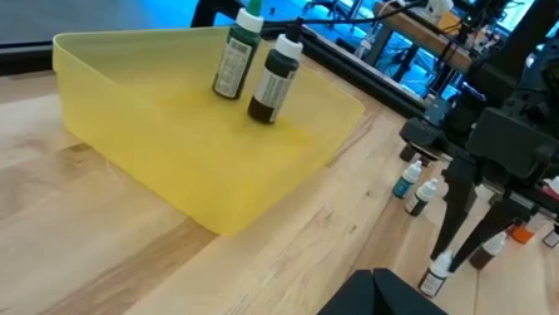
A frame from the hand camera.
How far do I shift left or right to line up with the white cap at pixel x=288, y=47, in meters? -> 0.06 meters to the left
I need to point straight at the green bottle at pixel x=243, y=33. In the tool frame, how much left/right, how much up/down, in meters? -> 0.11 meters to the left, 0.09 meters up
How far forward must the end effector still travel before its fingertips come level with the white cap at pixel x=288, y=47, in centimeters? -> 36 centimeters
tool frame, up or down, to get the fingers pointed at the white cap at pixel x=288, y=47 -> up
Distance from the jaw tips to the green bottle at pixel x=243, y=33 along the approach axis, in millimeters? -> 377 millimeters
